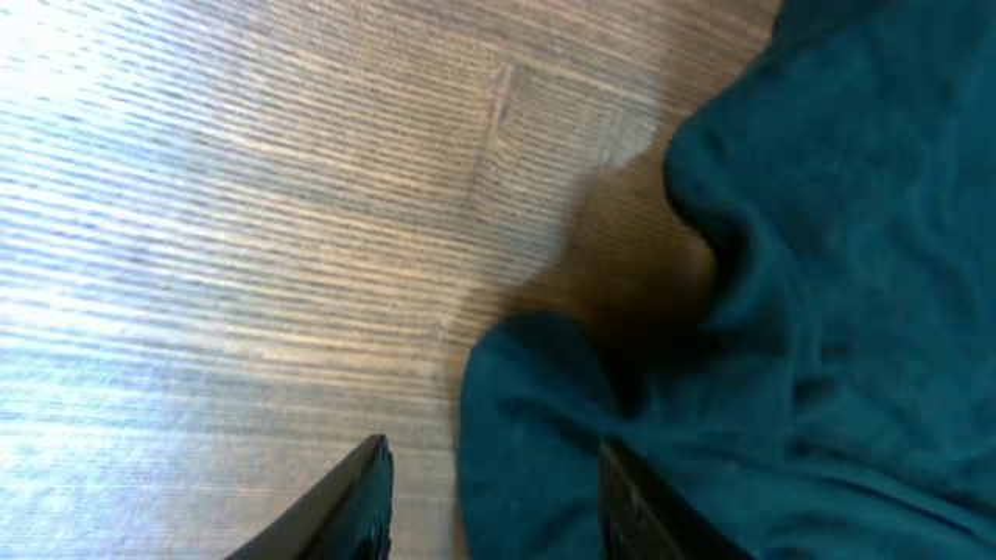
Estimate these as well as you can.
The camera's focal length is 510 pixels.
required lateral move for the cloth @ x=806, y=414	right
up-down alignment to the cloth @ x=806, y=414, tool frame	down: 0.059 m
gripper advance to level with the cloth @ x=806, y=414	0.080 m
